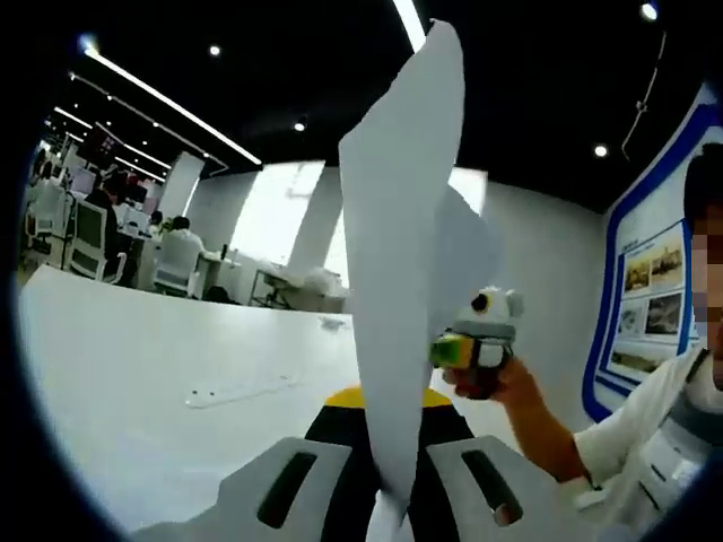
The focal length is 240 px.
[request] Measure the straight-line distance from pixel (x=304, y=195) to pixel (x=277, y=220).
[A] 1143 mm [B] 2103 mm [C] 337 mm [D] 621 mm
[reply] D
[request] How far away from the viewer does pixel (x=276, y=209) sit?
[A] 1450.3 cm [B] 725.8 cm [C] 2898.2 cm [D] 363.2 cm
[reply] D
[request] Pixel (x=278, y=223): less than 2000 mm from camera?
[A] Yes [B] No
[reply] B
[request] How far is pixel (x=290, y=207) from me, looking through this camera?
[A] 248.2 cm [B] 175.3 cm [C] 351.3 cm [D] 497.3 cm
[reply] C
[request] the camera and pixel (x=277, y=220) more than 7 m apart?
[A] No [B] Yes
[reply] A
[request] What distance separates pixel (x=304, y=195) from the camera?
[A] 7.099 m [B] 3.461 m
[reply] B
